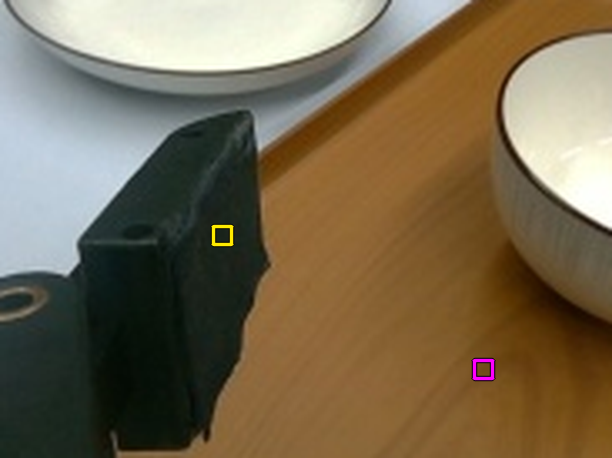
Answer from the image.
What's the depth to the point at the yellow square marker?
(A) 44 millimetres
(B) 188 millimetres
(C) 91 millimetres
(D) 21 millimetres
C
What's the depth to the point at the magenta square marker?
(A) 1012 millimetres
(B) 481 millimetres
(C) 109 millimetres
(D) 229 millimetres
D
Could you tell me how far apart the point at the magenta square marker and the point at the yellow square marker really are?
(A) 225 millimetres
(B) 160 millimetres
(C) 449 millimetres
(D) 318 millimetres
B
